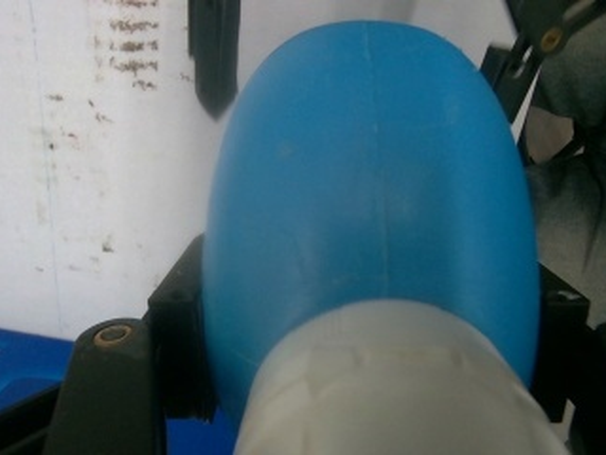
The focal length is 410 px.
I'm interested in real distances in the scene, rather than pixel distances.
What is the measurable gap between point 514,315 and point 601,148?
440 mm

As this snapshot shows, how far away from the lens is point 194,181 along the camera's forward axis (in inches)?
10.66

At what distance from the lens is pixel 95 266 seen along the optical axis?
0.974 feet

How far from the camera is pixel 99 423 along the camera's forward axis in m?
0.053

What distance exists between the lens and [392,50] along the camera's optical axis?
0.241ft

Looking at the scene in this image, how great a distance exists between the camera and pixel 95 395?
0.188 feet

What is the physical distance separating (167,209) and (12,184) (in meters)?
0.109

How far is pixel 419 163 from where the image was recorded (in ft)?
0.223

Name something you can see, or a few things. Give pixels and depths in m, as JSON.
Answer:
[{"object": "blue shoulder", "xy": [374, 190], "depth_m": 0.067}, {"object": "pale cap", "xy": [387, 389], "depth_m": 0.048}]

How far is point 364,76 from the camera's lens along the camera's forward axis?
0.072m

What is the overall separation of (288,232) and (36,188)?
27.9cm

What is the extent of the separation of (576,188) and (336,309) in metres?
0.443

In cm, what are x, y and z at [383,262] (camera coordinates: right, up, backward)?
(1.3, -0.6, -6.5)

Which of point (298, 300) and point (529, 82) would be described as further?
point (529, 82)

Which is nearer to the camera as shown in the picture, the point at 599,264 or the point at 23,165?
the point at 23,165

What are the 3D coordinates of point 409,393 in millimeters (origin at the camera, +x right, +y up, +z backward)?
(12, -19, -48)

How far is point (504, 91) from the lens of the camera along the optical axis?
11.8 cm

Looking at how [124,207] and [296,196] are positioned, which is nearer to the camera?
[296,196]
